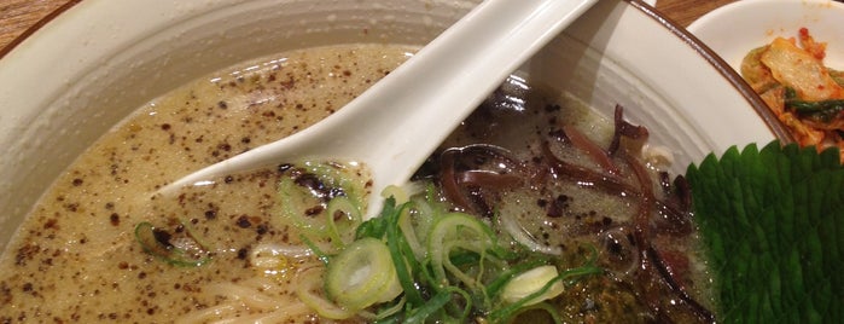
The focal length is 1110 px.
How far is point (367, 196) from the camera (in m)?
0.275
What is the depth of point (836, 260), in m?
0.226
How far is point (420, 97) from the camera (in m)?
0.279
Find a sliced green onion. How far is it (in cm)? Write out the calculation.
Location: (172, 246)
Edge pixels: (135, 232), (210, 259)
Span in pixels = sqrt((210 - 135)**2 + (259 - 232)**2) = 80 px
Actual span ~ 1.9 cm
Depth = focal length * actual span / span in pixels = 1110 * 1.9 / 80 = 26.4 cm
